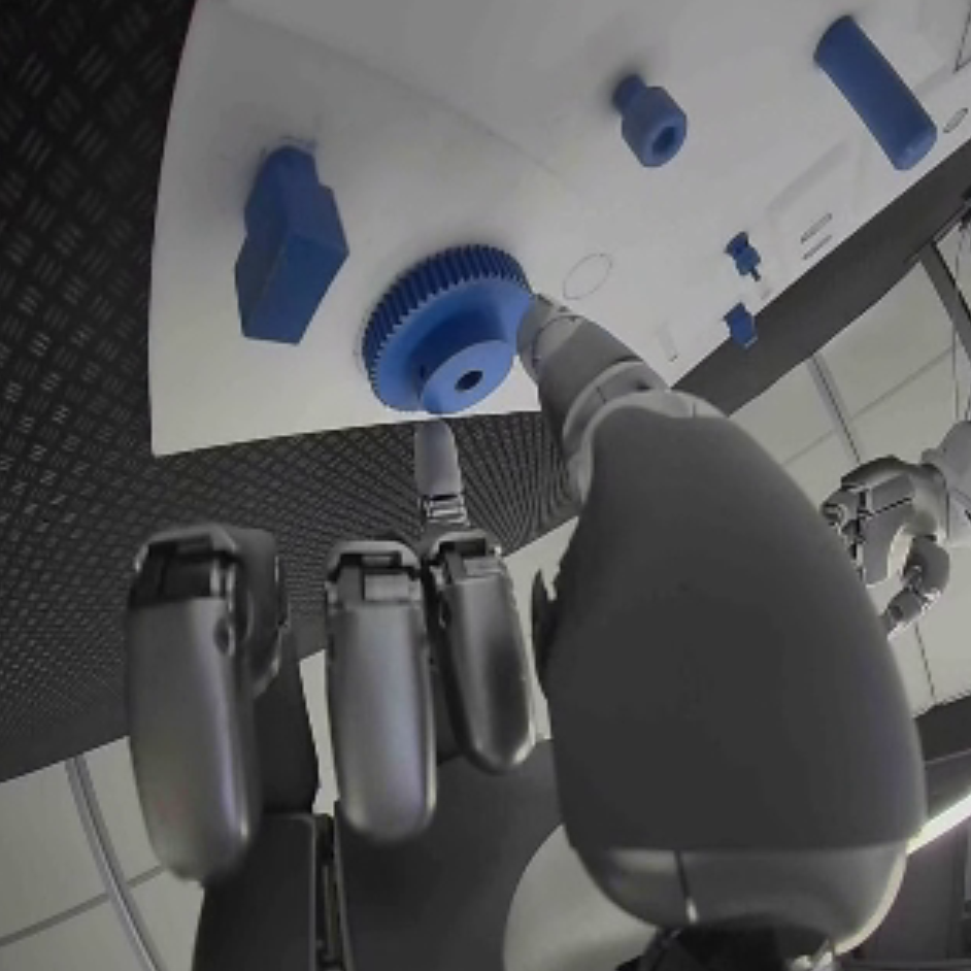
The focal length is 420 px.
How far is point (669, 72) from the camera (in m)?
0.09
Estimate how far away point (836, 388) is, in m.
1.21
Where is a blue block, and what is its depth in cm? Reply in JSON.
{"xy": [289, 245], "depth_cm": 5.6}
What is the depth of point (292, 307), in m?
0.07
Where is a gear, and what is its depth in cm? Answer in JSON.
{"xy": [453, 332], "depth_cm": 12.0}
